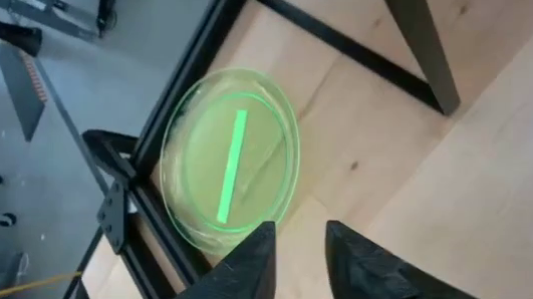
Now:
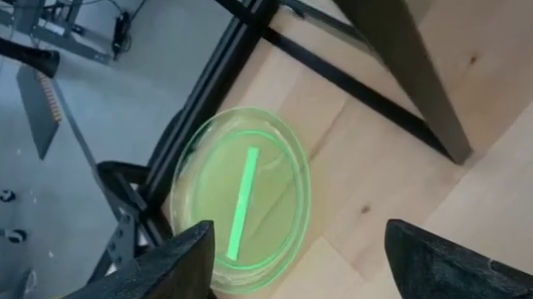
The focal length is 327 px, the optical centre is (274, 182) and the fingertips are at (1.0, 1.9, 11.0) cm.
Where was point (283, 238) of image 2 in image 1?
[273, 199]
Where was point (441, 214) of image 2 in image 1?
[427, 166]
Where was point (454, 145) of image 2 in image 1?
[444, 97]
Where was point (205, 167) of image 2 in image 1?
[194, 130]
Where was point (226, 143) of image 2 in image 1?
[215, 106]
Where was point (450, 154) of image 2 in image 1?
[440, 105]
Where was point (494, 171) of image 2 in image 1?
[481, 122]
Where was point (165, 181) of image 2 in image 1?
[154, 146]
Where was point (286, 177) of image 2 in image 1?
[276, 138]
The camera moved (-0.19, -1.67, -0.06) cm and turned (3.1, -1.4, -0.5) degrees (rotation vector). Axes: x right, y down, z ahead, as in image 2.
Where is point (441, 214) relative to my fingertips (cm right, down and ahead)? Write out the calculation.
Same point in image 1: (427, 166)
Lens distortion: small
Without the rotation = (427, 166) rotated by (-3.1, 1.4, 0.5) degrees = (437, 185)
Disparity in y = 185 - 214 = -29 px
Pixels from centre = 185 - 182 = 3 px
Depth = (focal length * move down - pixels from centre * move ahead) / disparity = (327 * (-1.67) - 3 * (-0.06)) / (-29) = (-546.09 - (-0.18)) / (-29) = -545.91 / (-29) = 18.8 cm
Right of the camera = (x - centre x) * depth / focal length = (441 - 274) * 18.8 / 327 = 9.6 cm
Down from the camera = (y - centre y) * depth / focal length = (214 - 182) * 18.8 / 327 = 1.8 cm
From the fingertips = (right, down, depth) - fingertips = (9.6, 1.8, 18.8) - (1.0, 1.9, 11.0) = (8.6, -0.1, 7.8) cm
Would the fingertips close on that exact spot? no
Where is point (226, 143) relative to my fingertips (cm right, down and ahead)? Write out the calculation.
Same point in image 1: (215, 106)
Lens distortion: small
Without the rotation = (215, 106) rotated by (-3.1, 1.4, 0.5) degrees = (224, 124)
Disparity in y = 124 - 143 = -19 px
Pixels from centre = 124 - 182 = -58 px
Depth = (focal length * move down - pixels from centre * move ahead) / disparity = (327 * (-1.67) - (-58) * (-0.06)) / (-19) = (-546.09 - 3.48) / (-19) = -549.57 / (-19) = 28.9 cm
Right of the camera = (x - centre x) * depth / focal length = (226 - 274) * 28.9 / 327 = -4.2 cm
Down from the camera = (y - centre y) * depth / focal length = (143 - 182) * 28.9 / 327 = -3.4 cm
From the fingertips = (right, down, depth) - fingertips = (-4.2, -3.4, 28.9) - (1.0, 1.9, 11.0) = (-5.2, -5.3, 17.9) cm
Would the fingertips close on that exact spot? no
